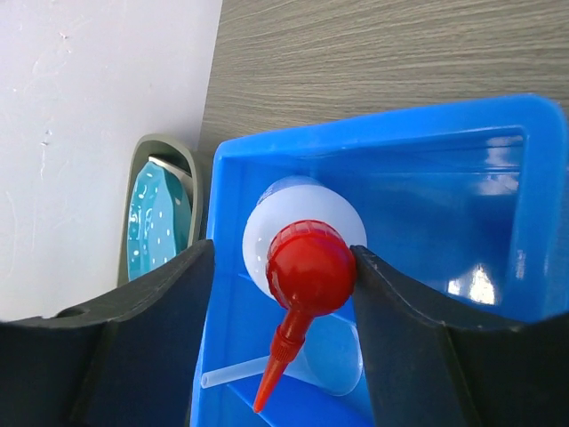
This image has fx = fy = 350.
Distance from the end of the fingers to the blue plastic compartment tray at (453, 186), please. 11 cm
distance from fingertips to the red-capped squeeze bottle? 3 cm
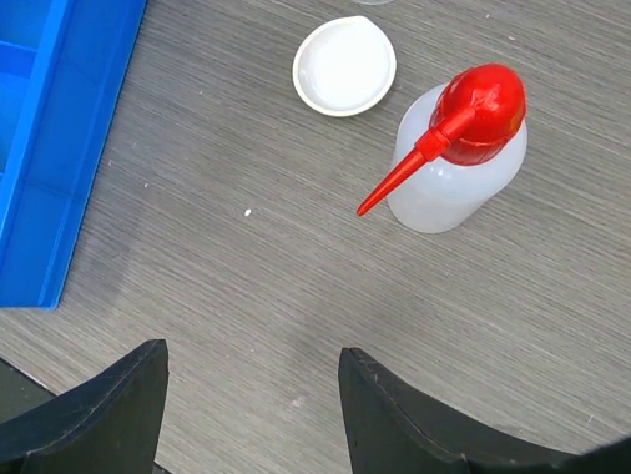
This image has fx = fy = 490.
Distance from the end of the fingers to the red-capped squeeze bottle, please. 12 cm
distance from fingertips to the small white round dish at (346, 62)? 25 cm
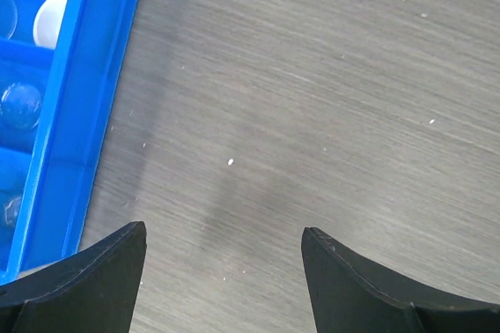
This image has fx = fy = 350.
Distance from the end of the fingers to the blue plastic compartment tray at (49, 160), please. 16 cm
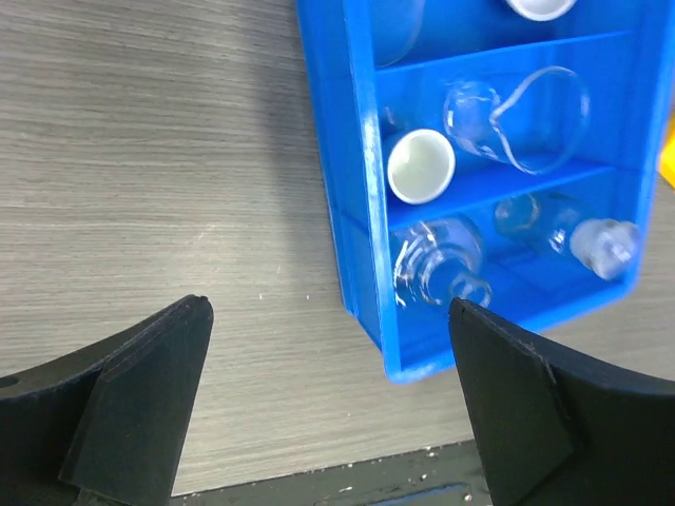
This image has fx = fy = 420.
Distance from the end of the fingers to the small white cup at (420, 155), please. 14 cm
